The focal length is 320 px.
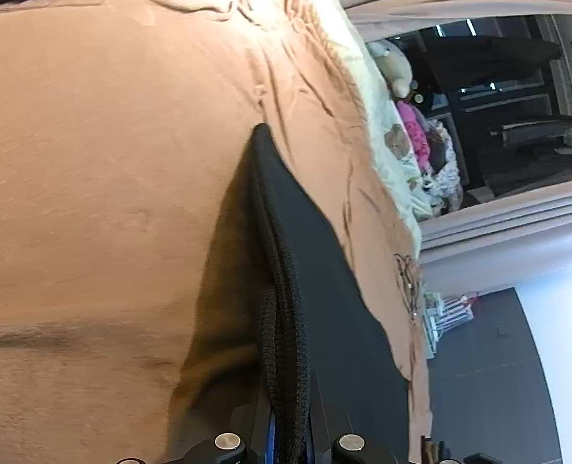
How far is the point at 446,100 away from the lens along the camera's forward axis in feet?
7.178

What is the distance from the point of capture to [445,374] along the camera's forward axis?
1662 mm

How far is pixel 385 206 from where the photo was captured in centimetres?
106.8

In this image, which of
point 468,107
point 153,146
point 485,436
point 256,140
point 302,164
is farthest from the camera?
point 468,107

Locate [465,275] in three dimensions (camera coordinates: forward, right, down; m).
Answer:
(1.854, 1.172, 0.241)

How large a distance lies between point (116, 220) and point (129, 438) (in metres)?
0.101

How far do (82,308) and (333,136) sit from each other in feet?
2.369

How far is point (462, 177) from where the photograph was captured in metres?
2.474

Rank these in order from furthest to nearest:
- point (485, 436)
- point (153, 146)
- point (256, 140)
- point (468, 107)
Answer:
point (468, 107) > point (485, 436) > point (256, 140) > point (153, 146)

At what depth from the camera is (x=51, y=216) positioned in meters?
0.109

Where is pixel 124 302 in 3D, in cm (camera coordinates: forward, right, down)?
(12.8, -7.3, 2.9)

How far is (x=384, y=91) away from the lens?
1.507 metres

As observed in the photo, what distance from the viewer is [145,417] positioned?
11.2 cm

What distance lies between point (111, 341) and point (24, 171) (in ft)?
0.276

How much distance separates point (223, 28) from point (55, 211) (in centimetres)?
37.0

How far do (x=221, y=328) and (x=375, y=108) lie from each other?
3.767ft

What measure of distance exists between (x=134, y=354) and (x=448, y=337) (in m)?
2.190

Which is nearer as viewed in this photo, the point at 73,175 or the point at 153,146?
the point at 73,175

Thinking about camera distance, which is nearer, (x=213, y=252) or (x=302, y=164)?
(x=213, y=252)

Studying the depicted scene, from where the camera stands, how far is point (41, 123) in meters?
0.114

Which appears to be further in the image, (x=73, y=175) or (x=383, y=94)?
(x=383, y=94)

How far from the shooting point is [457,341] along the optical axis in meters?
1.810

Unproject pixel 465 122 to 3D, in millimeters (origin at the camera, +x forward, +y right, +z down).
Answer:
(2224, 1429, -962)
